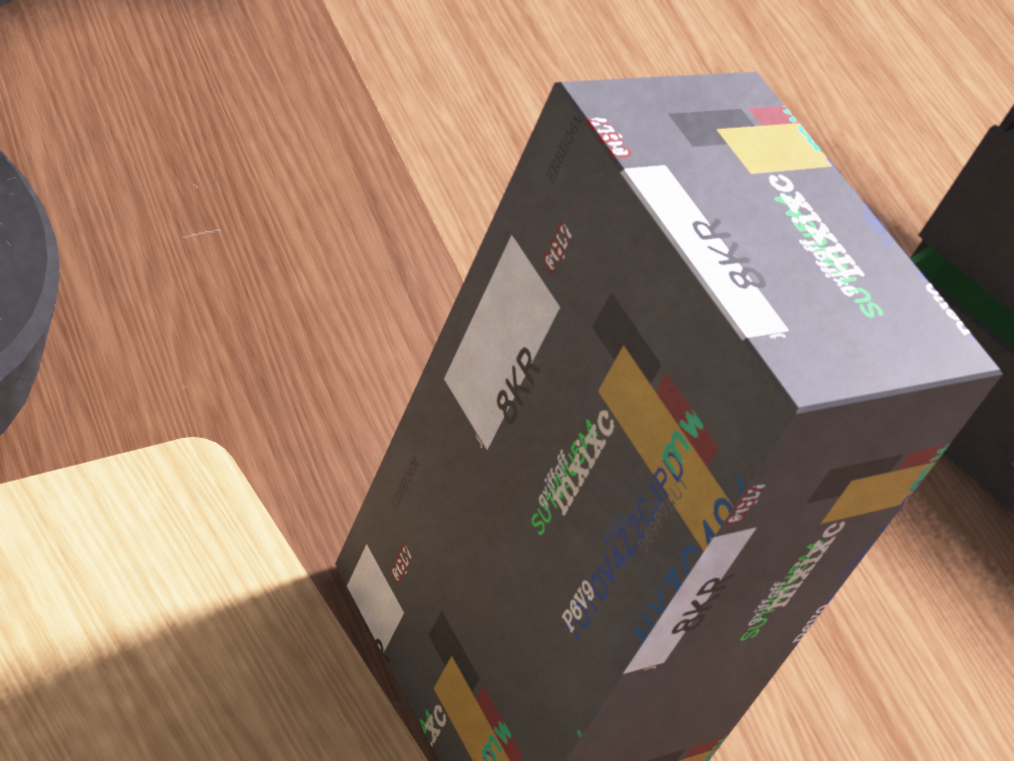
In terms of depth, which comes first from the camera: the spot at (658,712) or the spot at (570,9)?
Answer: spot at (658,712)
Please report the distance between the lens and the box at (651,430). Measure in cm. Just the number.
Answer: 38.3
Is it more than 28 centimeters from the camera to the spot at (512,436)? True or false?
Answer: True
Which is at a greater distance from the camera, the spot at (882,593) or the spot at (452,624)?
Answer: spot at (882,593)
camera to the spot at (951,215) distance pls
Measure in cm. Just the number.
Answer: 195.6
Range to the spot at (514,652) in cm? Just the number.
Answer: 43.7
